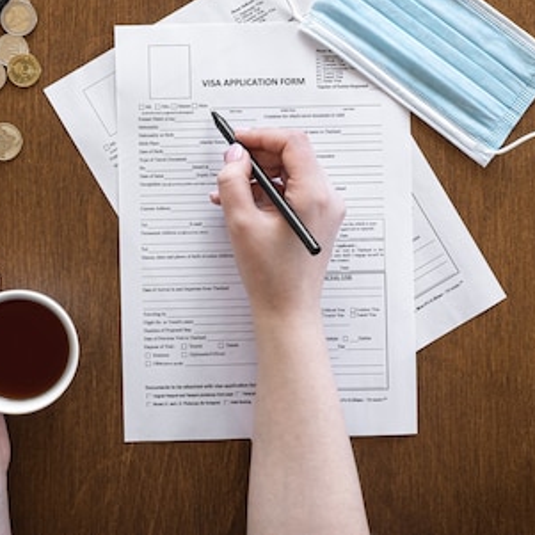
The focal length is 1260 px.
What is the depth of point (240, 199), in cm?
85.7
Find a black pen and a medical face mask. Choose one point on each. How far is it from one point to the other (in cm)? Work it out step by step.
Black pen: pixel (271, 191), depth ≈ 85.5 cm
Medical face mask: pixel (431, 43), depth ≈ 90.7 cm
Offset in the image plane ≈ 15.8 cm
Depth offset = 90.7 - 85.5 = 5.2 cm
Distance = √(offset in the image plane² + depth offset²) = √(15.8² + 5.2²) = 16.6 cm
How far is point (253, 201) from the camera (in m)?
0.860
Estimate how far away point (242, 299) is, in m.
0.906
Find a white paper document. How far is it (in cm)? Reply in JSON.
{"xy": [258, 0], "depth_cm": 90.3}
